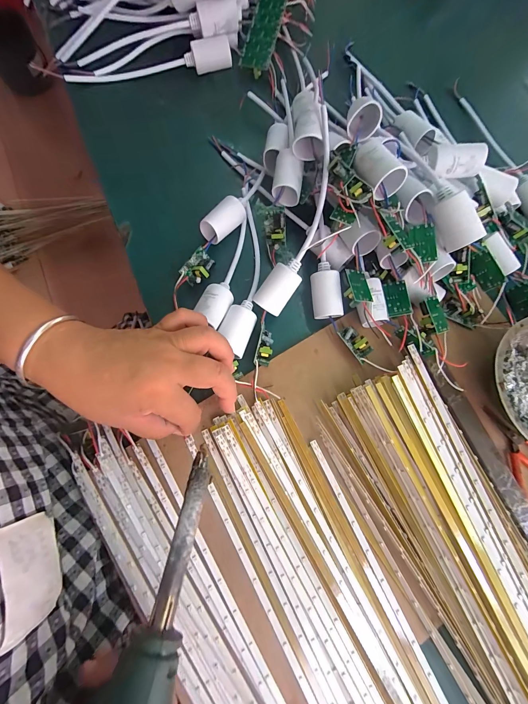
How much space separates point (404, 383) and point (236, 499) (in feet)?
0.582

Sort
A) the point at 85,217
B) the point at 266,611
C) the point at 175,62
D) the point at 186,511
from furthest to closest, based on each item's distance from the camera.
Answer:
the point at 85,217 > the point at 175,62 > the point at 266,611 > the point at 186,511

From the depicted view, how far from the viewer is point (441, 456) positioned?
24.3cm

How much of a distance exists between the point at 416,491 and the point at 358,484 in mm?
47

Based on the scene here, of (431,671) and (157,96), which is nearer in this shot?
(431,671)

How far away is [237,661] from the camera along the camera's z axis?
8.54 inches

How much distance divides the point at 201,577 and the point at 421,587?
0.590 feet

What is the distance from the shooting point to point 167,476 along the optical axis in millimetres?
243

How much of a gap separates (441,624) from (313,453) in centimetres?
16.8

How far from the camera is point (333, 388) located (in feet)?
0.896

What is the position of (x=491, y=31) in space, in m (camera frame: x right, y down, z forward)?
(0.361, -0.508, 0.452)

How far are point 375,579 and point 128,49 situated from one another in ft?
1.977

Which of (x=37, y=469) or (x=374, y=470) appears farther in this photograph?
(x=374, y=470)

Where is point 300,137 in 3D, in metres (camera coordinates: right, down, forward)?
(0.033, -0.192, 0.254)

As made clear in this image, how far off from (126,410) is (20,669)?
13.9 centimetres

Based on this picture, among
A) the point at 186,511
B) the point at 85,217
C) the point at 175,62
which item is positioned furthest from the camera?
the point at 85,217

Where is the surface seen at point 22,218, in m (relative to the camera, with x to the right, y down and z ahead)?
(-0.848, -0.469, 1.001)

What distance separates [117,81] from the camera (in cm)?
33.4

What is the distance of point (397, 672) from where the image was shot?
8.65 inches

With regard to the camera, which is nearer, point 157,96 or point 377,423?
point 377,423

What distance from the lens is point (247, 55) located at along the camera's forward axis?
1.106 feet

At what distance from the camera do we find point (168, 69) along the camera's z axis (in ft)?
1.104

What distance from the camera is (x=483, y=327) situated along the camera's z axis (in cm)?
29.1
